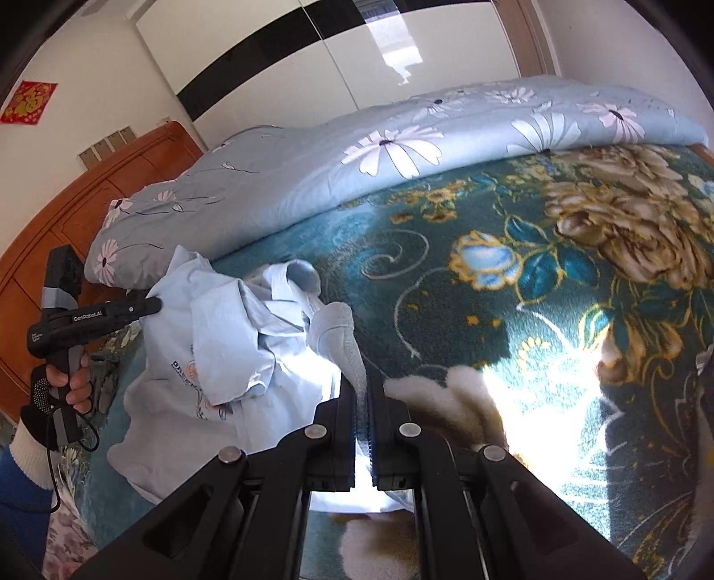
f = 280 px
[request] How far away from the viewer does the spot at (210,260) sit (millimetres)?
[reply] 566 millimeters
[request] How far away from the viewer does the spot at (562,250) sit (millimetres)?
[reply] 196 millimeters
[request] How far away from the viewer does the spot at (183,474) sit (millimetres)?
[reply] 167 millimeters
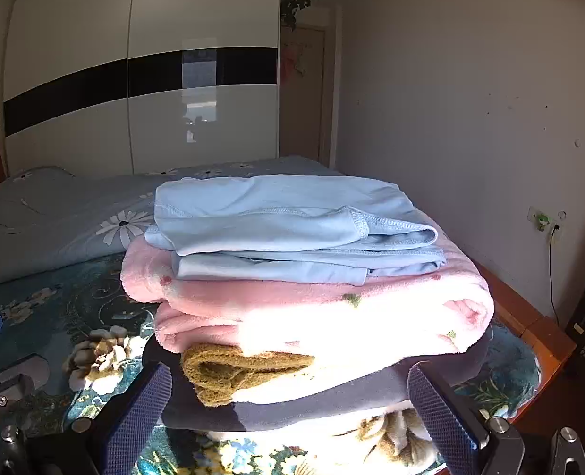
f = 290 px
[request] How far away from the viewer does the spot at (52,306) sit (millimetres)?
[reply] 495 millimeters
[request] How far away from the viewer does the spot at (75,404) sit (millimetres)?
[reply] 284 millimeters
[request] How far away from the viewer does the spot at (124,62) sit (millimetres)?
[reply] 1444 millimeters
